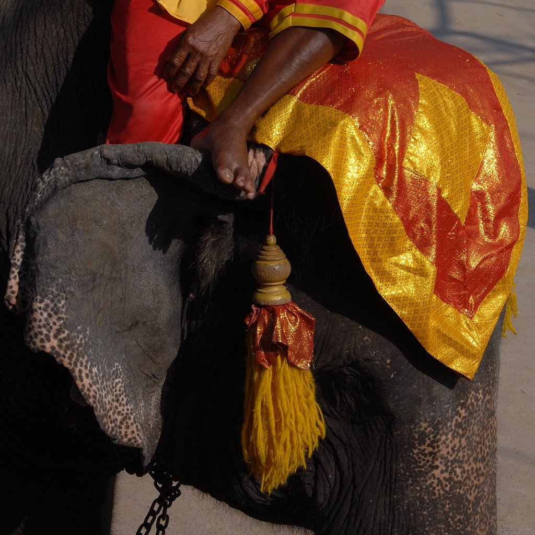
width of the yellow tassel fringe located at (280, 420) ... 15cm.
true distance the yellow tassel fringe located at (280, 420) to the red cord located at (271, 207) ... 40cm.
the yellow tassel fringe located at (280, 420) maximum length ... 26cm.
